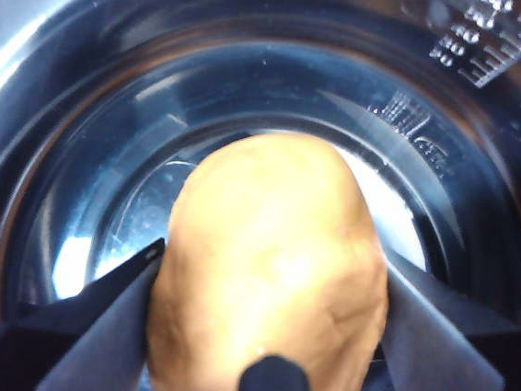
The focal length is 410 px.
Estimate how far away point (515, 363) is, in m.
0.070
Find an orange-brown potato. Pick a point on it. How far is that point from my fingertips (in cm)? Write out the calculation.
Where the fingertips would meet: at (266, 248), depth ≈ 13.4 cm
Orange-brown potato: at (274, 267), depth ≈ 8.2 cm
Ahead = object depth − fingertip depth = 8.2 − 13.4 = -5.2 cm
Right of the fingertips ≈ 0.2 cm
Down from the fingertips ≈ -0.6 cm
Distance = √(ahead² + right² + down²) = √((-5.2)² + 0.2² + (-0.6)²) = 5.2 cm
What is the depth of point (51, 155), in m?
0.141
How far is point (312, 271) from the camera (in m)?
0.082
